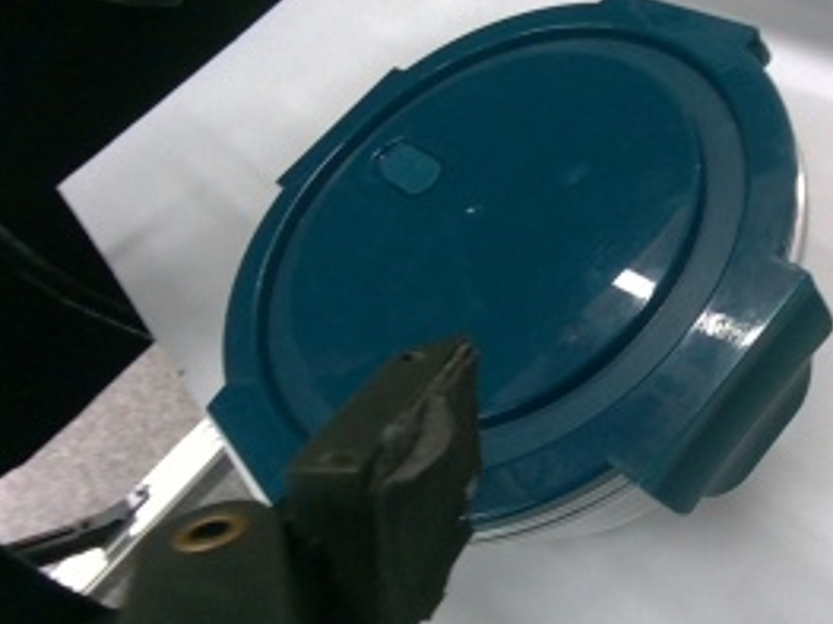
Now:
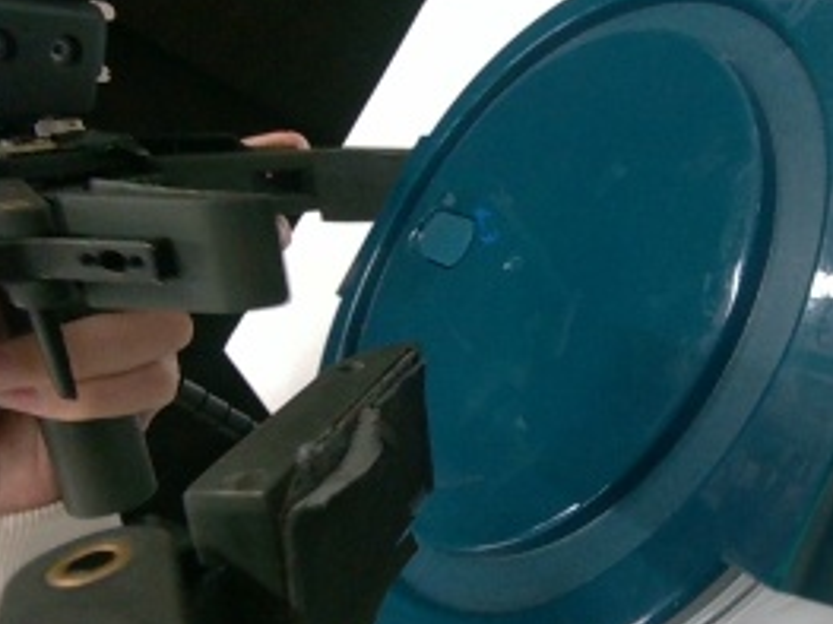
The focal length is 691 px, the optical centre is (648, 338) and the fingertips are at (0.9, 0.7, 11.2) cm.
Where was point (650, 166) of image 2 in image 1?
[609, 173]
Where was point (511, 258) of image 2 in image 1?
[473, 205]
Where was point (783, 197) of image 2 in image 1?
[705, 232]
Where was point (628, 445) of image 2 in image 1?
[547, 369]
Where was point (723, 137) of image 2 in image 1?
[671, 172]
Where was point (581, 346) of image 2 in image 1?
[521, 289]
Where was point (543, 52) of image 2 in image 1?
[533, 40]
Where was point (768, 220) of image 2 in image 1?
[690, 243]
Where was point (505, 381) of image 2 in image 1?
[451, 303]
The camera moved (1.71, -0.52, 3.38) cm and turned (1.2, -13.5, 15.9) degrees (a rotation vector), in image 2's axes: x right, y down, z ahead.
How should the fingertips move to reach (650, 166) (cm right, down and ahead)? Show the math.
Same point in image 1: (609, 173)
Lens distortion: small
Corrected for the turn = (609, 173) rotated by (-1.2, 13.5, -15.9) degrees = (729, 181)
Disparity in x = 729 − 650 = 79 px
Pixels from centre = 729 − 648 = 81 px
Depth = (focal length × move right − pixels from centre × move ahead) / disparity = (691 × 1.71 − 81 × 3.38) / 79 = (1181.61 − 273.78) / 79 = 907.83 / 79 = 11.5 cm
Right of the camera = (x − centre x) × depth / focal length = (650 − 648) × 11.5 / 691 = 0.0 cm
Down from the camera = (y − centre y) × depth / focal length = (166 − 338) × 11.5 / 691 = -2.9 cm
Offset = (right, down, depth) − fingertips = (0.0, -2.9, 11.5) − (0.9, 0.7, 11.2) = (-0.9, -3.6, 0.3) cm
Is that point where the fingertips would close? no
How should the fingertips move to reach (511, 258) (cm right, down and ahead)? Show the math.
Same point in image 1: (473, 205)
Lens distortion: small
Corrected for the turn = (473, 205) rotated by (-1.2, 13.5, -15.9) degrees = (611, 253)
Disparity in x = 611 − 511 = 100 px
Pixels from centre = 611 − 648 = -37 px
Depth = (focal length × move right − pixels from centre × move ahead) / disparity = (691 × 1.71 − (-37) × 3.38) / 100 = (1181.61 − (-125.06)) / 100 = 1306.67 / 100 = 13.1 cm
Right of the camera = (x − centre x) × depth / focal length = (511 − 648) × 13.1 / 691 = -2.6 cm
Down from the camera = (y − centre y) × depth / focal length = (258 − 338) × 13.1 / 691 = -1.5 cm
Offset = (right, down, depth) − fingertips = (-2.6, -1.5, 13.1) − (0.9, 0.7, 11.2) = (-3.5, -2.2, 1.9) cm
Is that point where the fingertips would close? no
